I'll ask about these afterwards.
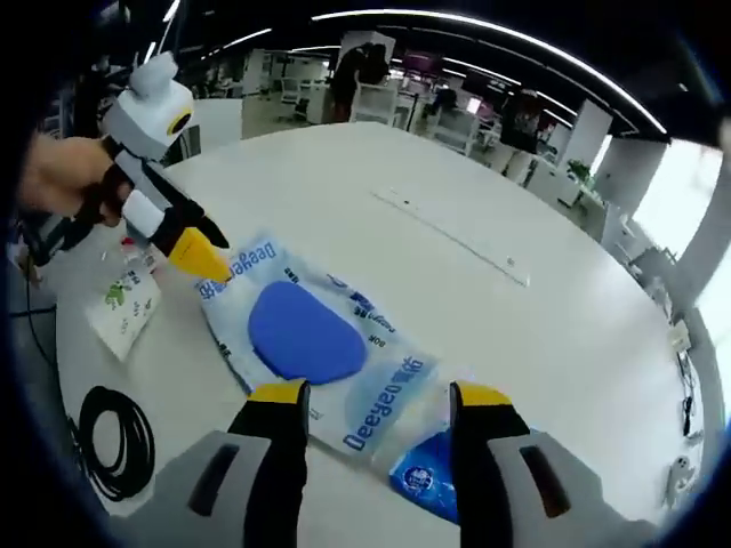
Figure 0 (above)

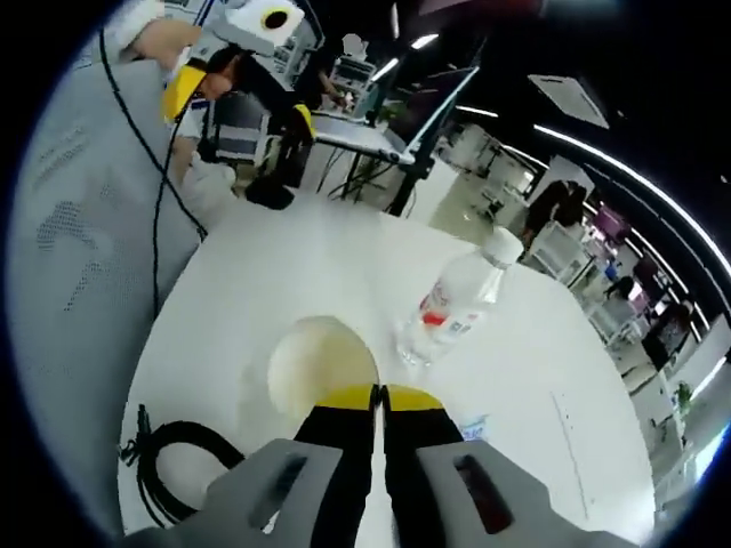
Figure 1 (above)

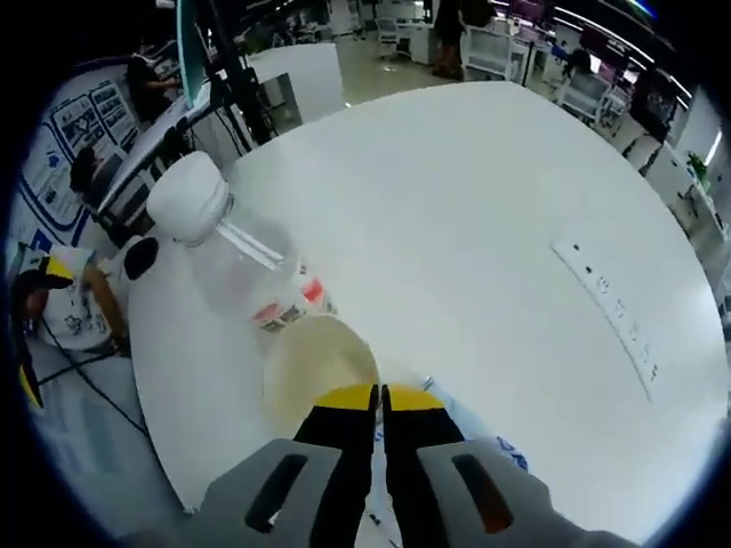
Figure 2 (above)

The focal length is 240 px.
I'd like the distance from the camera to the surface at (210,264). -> about 10.2 in
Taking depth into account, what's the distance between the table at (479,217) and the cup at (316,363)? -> about 9.1 in
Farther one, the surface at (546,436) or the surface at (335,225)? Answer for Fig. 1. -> the surface at (335,225)
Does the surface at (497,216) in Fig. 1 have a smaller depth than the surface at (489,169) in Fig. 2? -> no
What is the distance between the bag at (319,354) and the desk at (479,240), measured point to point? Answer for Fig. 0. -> about 12.2 in
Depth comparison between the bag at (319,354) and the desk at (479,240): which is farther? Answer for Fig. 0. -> the desk
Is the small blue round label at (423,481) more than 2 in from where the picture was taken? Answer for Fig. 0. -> yes
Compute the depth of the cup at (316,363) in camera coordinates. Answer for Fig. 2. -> about 5.4 in
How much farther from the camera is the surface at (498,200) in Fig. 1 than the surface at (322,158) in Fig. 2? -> 142.2 in
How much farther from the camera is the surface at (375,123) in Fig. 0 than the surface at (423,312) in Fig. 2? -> 26.7 in
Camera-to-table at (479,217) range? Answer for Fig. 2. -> about 10.1 in
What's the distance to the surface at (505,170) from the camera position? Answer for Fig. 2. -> about 11.6 in
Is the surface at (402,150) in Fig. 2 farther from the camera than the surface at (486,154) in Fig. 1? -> no
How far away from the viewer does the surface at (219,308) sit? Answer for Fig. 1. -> about 8.7 in
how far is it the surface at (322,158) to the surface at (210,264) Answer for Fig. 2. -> about 8.8 in
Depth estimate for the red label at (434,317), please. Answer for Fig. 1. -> about 8.7 in
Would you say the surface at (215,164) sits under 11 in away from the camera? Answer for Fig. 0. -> no
